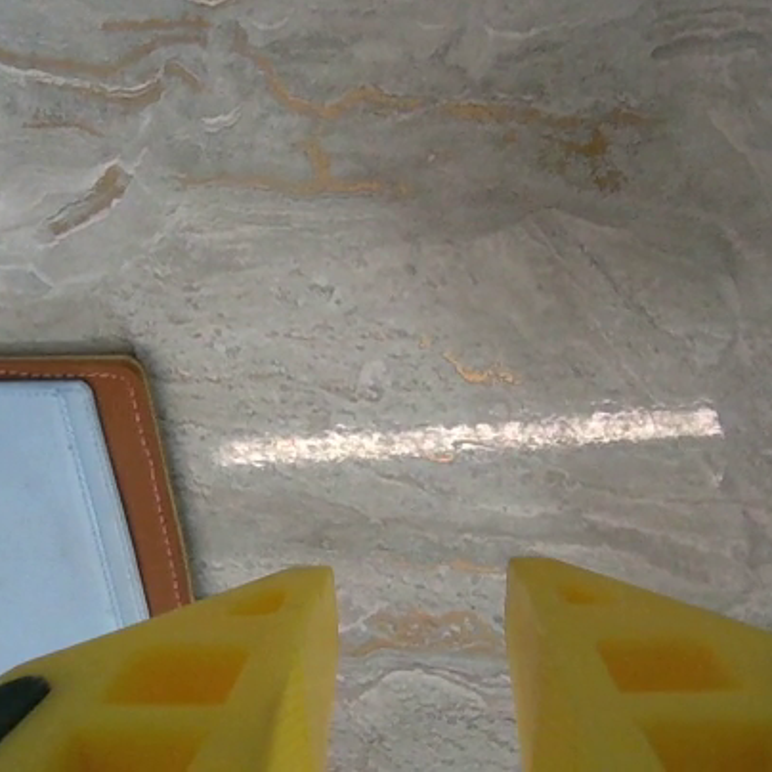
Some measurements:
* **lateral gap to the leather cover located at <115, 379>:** 6.6 cm left
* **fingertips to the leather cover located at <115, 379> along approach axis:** 7.3 cm
